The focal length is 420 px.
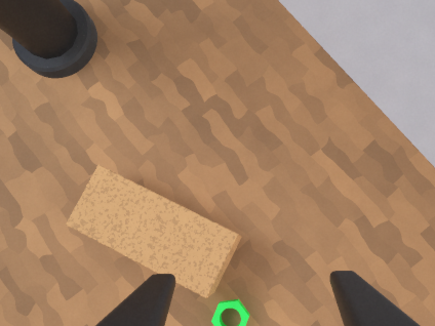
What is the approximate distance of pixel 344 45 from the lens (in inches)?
50.58

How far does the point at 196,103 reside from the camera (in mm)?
462

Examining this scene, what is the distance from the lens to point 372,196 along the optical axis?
419 mm

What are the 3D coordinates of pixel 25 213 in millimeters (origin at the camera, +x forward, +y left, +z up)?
(457, 206, -55)

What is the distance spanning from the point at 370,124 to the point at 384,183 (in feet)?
0.21

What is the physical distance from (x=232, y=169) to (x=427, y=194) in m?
0.20

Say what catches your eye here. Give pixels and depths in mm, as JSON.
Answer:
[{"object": "box", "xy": [154, 231], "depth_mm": 374}]

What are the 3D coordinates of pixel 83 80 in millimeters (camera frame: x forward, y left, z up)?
(483, 149, 92)

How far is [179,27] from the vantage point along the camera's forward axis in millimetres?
484

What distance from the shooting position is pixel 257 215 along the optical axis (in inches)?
16.86

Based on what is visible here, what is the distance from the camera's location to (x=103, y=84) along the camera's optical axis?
479 mm

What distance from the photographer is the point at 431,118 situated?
1.21 metres

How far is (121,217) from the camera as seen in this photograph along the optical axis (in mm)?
380
